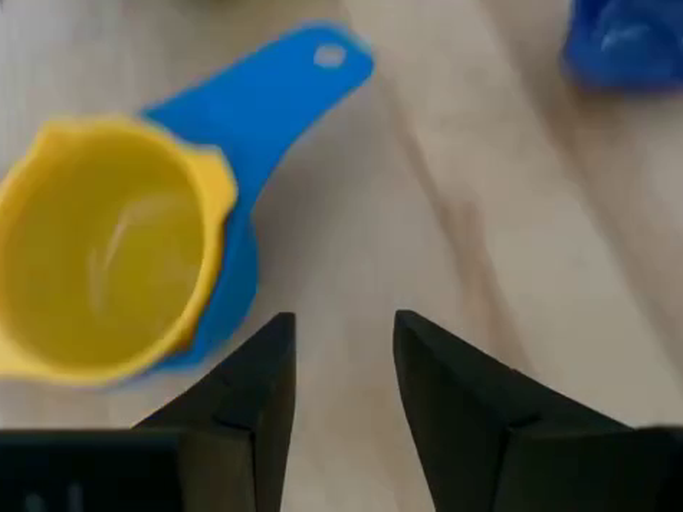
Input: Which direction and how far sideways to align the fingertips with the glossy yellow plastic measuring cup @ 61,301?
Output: For the fingers to line up with the glossy yellow plastic measuring cup @ 61,301, the hand should shift 8.8 centimeters left.
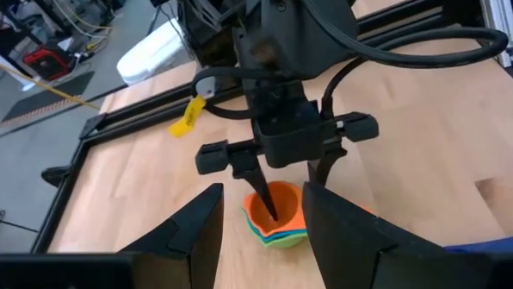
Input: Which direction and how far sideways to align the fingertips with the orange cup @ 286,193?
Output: For the fingers to line up with the orange cup @ 286,193, the hand should shift 4.1 centimeters right.
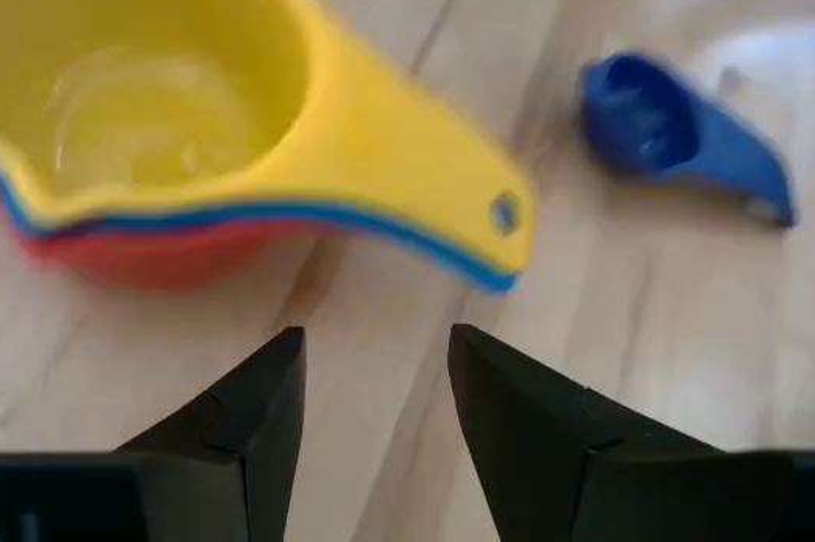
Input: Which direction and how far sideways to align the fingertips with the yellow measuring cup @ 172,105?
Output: For the fingers to line up with the yellow measuring cup @ 172,105, the hand should shift 5.4 centimeters left.
